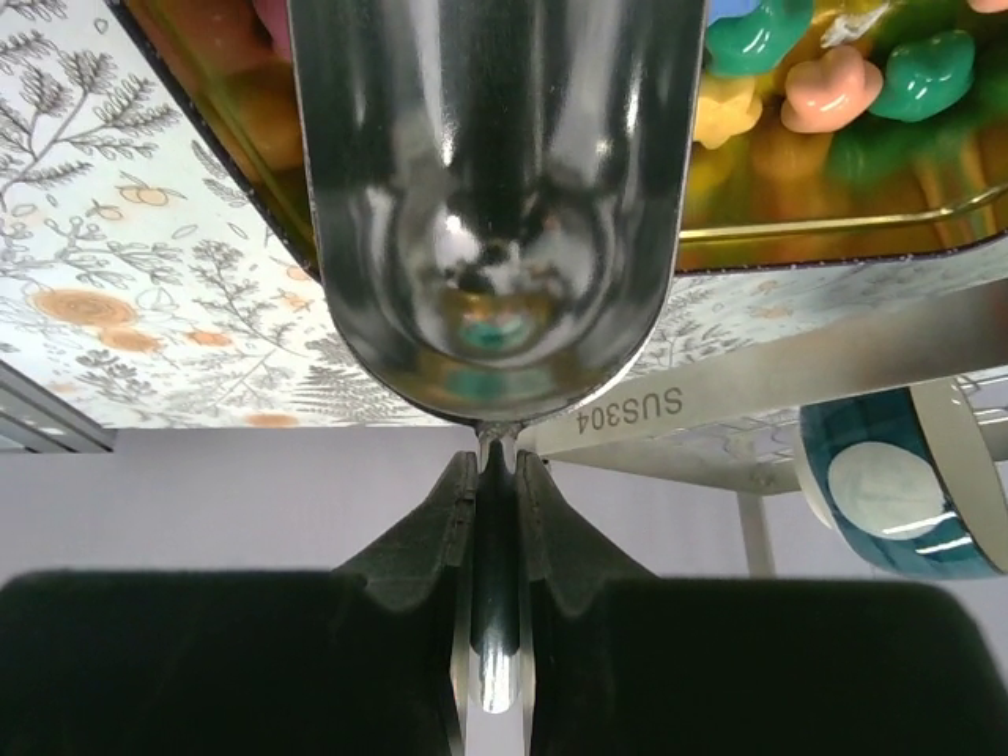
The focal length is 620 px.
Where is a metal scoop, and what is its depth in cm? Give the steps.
Pixel: (498, 142)
Edge pixels: (315, 229), (678, 229)
Span in the image = 678 - 315 = 363 px
Real span ≈ 5.4 cm
Distance = focal length × real span / span in the image = 620 × 5.4 / 363 = 9.2 cm
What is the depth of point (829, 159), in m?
0.159
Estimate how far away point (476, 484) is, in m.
0.115
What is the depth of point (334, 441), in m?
0.554
